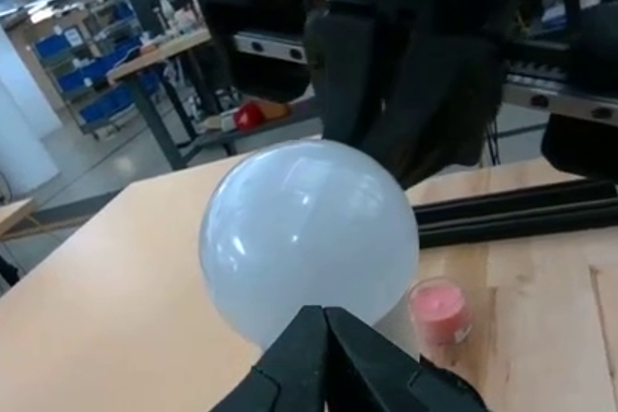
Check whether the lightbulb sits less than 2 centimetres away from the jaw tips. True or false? False
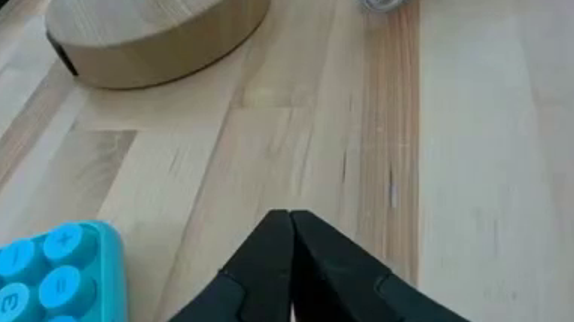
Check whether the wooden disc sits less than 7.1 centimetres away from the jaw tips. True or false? False
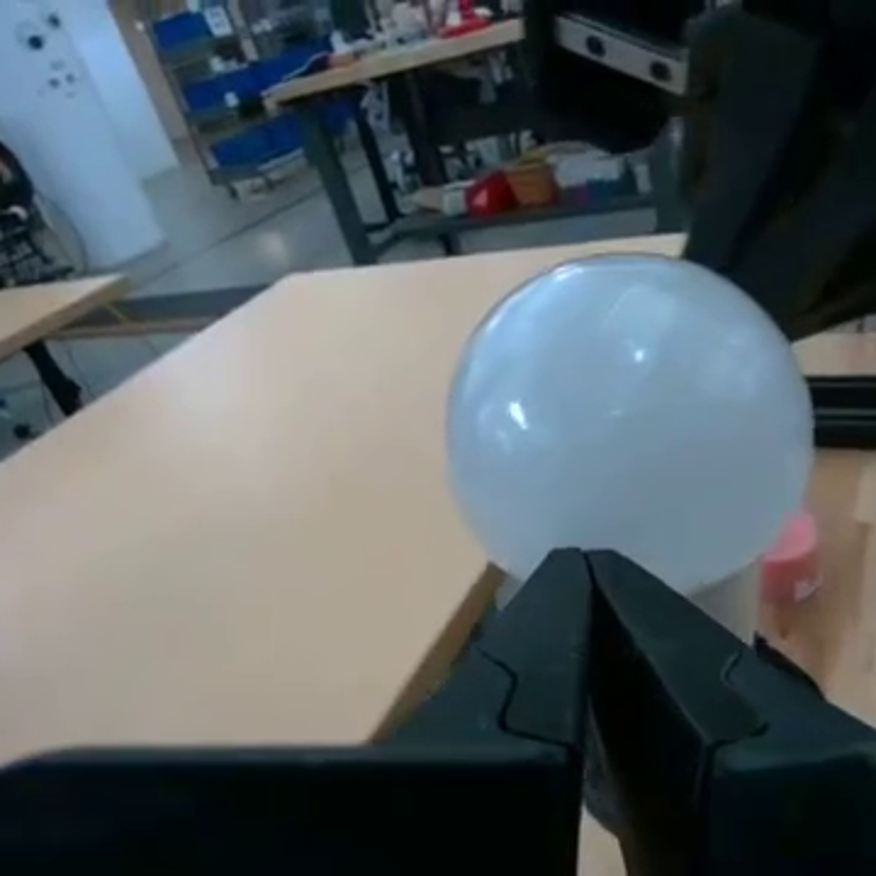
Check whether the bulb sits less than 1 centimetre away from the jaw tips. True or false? False
